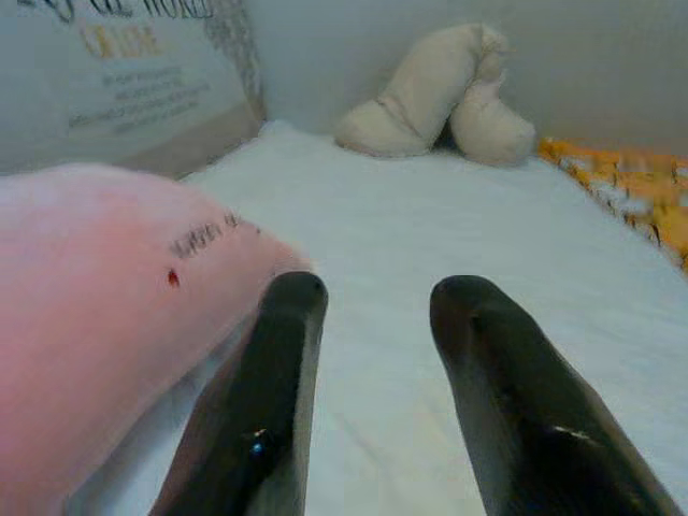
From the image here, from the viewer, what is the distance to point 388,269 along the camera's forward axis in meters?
0.55

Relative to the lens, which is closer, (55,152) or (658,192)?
(55,152)

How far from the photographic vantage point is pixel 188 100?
74.6 centimetres

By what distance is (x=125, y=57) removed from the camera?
1.979 feet

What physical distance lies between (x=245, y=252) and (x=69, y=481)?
0.18m

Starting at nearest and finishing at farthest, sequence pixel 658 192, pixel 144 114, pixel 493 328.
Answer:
1. pixel 493 328
2. pixel 144 114
3. pixel 658 192

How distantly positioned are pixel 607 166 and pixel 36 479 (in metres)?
1.21

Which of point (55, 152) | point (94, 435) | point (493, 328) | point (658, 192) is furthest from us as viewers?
point (658, 192)

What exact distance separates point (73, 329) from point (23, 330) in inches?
0.84

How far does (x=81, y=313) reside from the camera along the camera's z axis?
0.24 metres

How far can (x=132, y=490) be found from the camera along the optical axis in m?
0.26

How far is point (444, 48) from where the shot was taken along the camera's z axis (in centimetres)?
96.4

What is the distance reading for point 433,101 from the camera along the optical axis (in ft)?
3.20

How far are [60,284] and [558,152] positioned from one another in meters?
1.14

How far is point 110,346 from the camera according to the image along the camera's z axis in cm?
23.9

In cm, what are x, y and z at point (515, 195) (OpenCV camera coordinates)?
(32.8, -11.9, 85.1)

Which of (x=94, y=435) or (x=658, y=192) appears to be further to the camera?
(x=658, y=192)

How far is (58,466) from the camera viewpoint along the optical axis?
8.10 inches

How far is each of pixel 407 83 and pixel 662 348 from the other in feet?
2.51

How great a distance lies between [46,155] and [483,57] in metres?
0.85

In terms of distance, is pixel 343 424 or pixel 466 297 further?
pixel 343 424

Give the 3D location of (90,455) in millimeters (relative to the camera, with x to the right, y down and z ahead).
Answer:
(-129, 100, 221)

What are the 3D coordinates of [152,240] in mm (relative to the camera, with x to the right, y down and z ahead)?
(-128, -11, 289)
